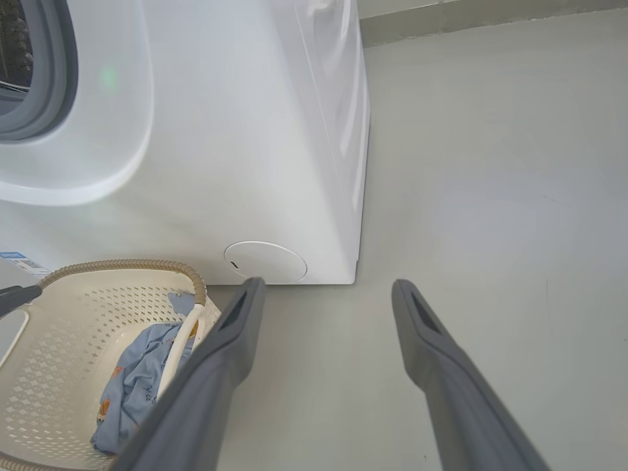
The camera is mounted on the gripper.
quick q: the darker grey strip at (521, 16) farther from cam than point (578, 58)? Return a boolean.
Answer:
true
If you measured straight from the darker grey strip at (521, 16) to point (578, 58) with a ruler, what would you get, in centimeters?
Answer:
about 20.6 cm
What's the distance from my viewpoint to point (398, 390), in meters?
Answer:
about 0.361 m
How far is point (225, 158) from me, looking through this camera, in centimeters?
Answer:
about 27.3 cm
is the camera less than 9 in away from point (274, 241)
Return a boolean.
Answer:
false
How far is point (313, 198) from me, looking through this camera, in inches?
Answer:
about 11.9 in
